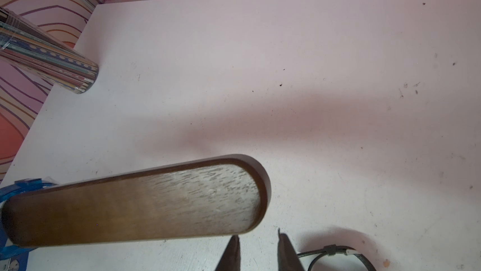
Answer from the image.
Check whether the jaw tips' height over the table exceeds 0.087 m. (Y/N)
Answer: Y
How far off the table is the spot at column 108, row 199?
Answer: Relative to the table, the height of the spot at column 108, row 199 is 0.154 m.
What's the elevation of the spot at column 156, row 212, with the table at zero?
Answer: The spot at column 156, row 212 is 0.151 m above the table.
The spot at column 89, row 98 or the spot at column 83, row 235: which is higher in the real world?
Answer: The one that's higher is the spot at column 83, row 235.
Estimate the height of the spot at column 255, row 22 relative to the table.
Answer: Measured up from the table, the spot at column 255, row 22 is at 0.000 m.
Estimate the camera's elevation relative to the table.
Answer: The lens's height over the table is 0.264 m.
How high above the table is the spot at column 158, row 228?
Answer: The spot at column 158, row 228 is 0.146 m above the table.
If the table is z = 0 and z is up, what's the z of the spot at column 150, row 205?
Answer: Relative to the table, the height of the spot at column 150, row 205 is 0.153 m.
